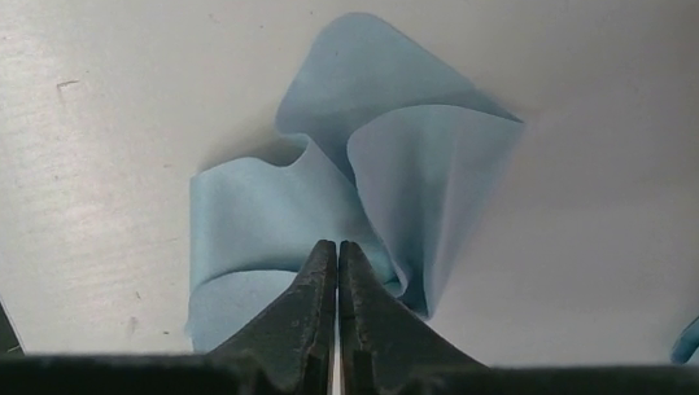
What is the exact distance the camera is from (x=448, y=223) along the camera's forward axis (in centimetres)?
17.0

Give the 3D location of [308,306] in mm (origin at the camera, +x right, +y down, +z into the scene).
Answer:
(-7, 19, 98)

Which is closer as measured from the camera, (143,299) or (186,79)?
(186,79)

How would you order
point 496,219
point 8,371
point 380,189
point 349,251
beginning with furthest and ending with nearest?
1. point 496,219
2. point 380,189
3. point 349,251
4. point 8,371

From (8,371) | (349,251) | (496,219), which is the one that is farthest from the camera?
(496,219)

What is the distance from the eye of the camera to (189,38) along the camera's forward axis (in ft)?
0.48

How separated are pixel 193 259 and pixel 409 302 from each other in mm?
67

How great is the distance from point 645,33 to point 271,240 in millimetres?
128

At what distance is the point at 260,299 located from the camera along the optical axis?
0.556 feet

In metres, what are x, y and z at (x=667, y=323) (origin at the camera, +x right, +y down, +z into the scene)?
(0.118, 0.047, 0.207)

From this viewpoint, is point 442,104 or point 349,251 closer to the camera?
point 349,251

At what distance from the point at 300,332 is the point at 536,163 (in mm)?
115

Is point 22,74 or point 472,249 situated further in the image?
point 472,249

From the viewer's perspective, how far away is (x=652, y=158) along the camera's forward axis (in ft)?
0.60

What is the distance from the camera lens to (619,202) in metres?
0.19

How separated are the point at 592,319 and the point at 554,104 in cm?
8.2

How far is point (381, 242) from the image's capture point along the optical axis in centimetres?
16.0

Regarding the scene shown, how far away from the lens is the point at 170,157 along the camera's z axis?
0.16 meters

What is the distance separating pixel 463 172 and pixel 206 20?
84 millimetres

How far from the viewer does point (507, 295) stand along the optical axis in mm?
191

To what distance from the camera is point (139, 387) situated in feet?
0.11

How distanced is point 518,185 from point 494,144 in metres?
0.02

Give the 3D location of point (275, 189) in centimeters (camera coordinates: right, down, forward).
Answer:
(-2.1, -0.2, 15.6)
